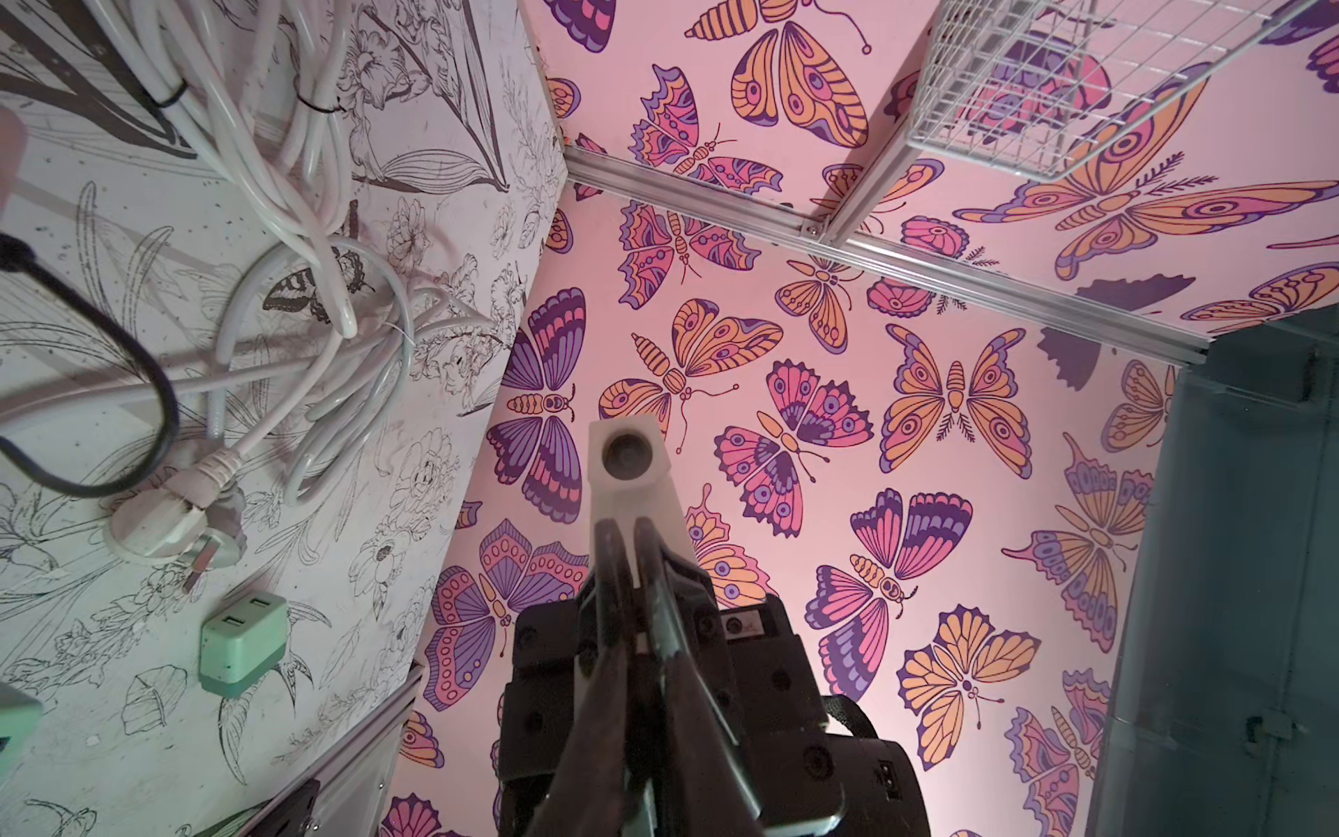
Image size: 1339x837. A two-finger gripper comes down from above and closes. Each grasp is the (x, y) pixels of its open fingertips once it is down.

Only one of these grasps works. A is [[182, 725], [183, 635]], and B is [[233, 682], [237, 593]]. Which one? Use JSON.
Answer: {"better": "B", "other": "misses"}

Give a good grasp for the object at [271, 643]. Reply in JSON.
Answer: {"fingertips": [[164, 696], [289, 598]]}

